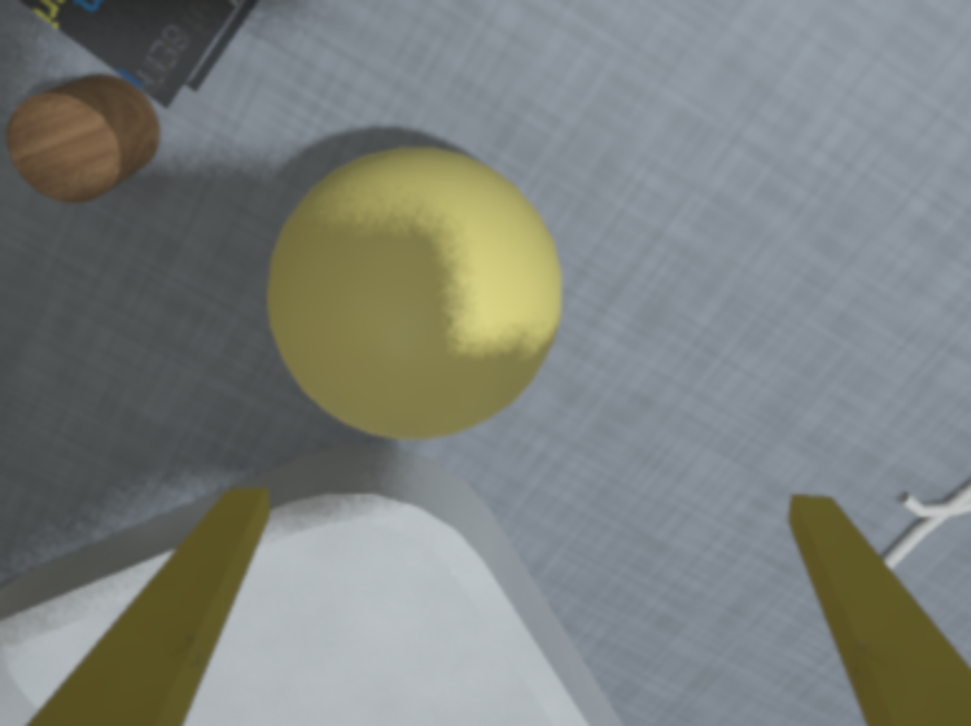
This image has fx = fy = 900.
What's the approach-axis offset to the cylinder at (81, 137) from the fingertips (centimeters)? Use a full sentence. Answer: In the pointing direction, the distance still to close between the jaws and the cylinder at (81, 137) is 7.7 cm.
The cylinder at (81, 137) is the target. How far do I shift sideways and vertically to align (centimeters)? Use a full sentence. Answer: To face the cylinder at (81, 137) head-on, the hand should translate 8.5 cm to the left and 2.5 cm up.
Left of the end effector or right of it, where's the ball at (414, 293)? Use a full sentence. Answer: Compared with the jaws, the ball at (414, 293) is off to the left.
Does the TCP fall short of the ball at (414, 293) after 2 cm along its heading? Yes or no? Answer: yes
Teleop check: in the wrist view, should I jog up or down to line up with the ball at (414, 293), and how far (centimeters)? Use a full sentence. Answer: According to the wrist camera, the ball at (414, 293) sits relative to the claw's center line at 0.8 cm up.
